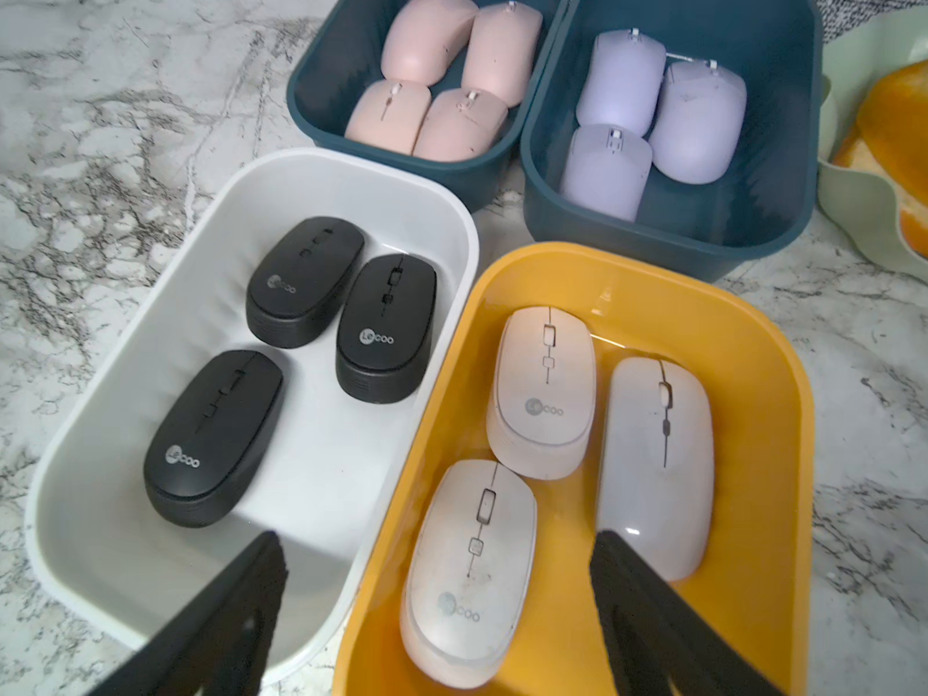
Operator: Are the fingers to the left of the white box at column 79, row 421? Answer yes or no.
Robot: no
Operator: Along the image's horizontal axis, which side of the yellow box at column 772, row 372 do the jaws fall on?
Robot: left
